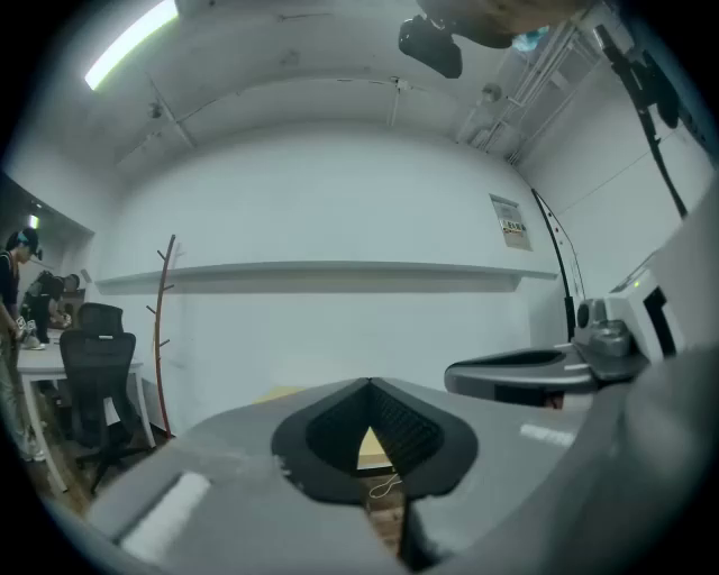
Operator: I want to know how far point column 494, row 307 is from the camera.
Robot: 114.5cm.
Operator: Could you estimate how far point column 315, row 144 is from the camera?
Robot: 119.5cm.
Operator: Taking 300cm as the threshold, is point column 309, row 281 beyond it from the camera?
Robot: No.
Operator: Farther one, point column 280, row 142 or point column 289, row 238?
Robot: Point column 280, row 142.
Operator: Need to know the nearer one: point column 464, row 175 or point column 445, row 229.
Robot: Point column 445, row 229.
